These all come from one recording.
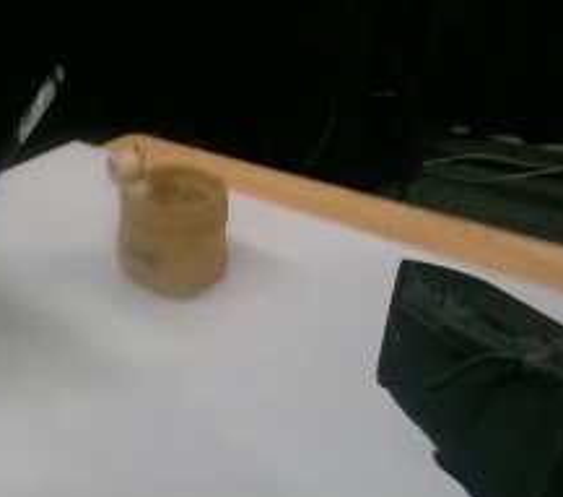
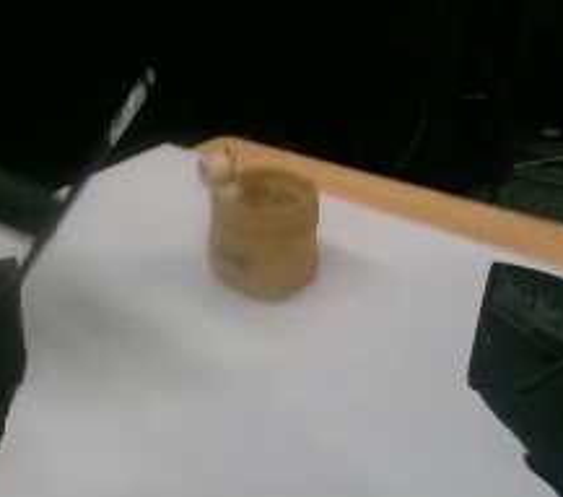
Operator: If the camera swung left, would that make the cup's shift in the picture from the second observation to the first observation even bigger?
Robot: no
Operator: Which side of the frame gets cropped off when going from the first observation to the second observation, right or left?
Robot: right
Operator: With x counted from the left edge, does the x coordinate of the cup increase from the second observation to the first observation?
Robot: no
